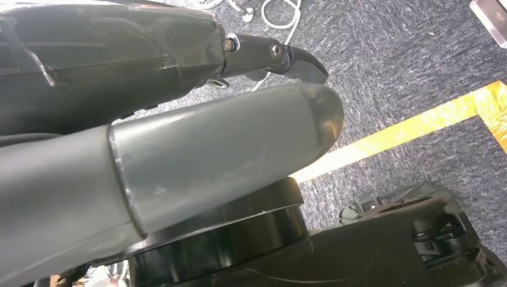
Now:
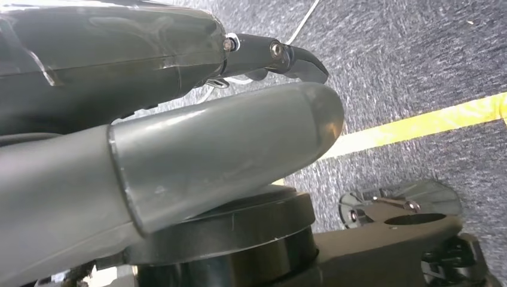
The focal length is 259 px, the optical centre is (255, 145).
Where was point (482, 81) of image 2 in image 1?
[453, 83]
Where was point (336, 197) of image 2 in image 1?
[336, 213]
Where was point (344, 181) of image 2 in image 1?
[341, 195]
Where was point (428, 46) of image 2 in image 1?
[399, 58]
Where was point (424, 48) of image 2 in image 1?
[395, 60]
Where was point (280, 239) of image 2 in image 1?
[268, 213]
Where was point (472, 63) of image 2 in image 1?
[440, 68]
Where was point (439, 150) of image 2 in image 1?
[426, 152]
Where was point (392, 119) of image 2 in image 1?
[378, 129]
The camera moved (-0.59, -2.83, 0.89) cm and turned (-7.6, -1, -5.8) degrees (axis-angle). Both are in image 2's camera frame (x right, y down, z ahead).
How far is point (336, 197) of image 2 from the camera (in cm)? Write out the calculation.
Match in image 1: (336, 213)
Lens distortion: small
Without the rotation = (336, 213) rotated by (7.6, 1, 5.8) degrees = (333, 185)
Shift in y = 185 - 197 = -12 px
Pixels from centre = 185 - 145 = 40 px
Depth = (focal length × move down - pixels from centre × move ahead) / shift = (259 × (-2.83) - 40 × 0.89) / (-12) = (-732.97 - 35.6) / (-12) = -768.57 / (-12) = 64.0 cm
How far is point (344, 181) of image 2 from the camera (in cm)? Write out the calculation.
Match in image 1: (341, 195)
Lens distortion: small
Without the rotation = (341, 195) rotated by (7.6, 1, 5.8) degrees = (341, 169)
Shift in y = 169 - 181 = -12 px
Pixels from centre = 169 - 145 = 24 px
Depth = (focal length × move down - pixels from centre × move ahead) / shift = (259 × (-2.83) - 24 × 0.89) / (-12) = (-732.97 - 21.36) / (-12) = -754.33 / (-12) = 62.9 cm
